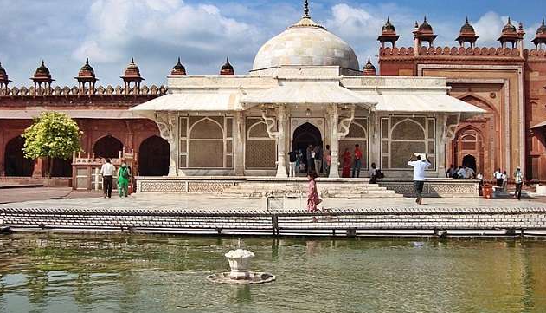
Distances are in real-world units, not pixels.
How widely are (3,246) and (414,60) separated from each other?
2322 centimetres

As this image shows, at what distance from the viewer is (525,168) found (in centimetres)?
2852

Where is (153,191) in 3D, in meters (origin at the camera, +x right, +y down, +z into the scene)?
(-3.03, 0.88, 17.16)

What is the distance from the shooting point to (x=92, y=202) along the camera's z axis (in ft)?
44.7

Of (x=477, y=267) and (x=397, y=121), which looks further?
(x=397, y=121)

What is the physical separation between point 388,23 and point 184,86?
14.6m

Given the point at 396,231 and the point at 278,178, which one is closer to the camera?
the point at 396,231

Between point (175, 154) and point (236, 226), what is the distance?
10352mm

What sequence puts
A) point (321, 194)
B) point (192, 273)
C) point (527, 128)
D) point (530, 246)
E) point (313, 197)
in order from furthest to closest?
point (527, 128) > point (321, 194) > point (313, 197) > point (530, 246) > point (192, 273)

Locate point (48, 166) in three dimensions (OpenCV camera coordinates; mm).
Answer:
(-9677, 411, 29267)

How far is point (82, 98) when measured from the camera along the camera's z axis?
30.1 m

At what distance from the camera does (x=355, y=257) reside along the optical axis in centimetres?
681

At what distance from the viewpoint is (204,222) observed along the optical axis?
8.39 metres

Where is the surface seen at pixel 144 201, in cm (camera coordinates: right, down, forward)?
(-274, 96, 1436)

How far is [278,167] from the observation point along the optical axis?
55.9ft

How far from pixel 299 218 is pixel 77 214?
287 cm

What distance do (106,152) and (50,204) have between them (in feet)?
59.8

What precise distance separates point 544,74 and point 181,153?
59.1 feet

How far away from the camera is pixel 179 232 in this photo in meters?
8.49

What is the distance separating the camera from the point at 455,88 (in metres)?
28.5

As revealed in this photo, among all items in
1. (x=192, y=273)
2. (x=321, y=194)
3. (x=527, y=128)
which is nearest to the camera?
(x=192, y=273)

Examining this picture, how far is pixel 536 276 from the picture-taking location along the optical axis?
5.82 m

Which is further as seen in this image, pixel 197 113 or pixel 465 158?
pixel 465 158
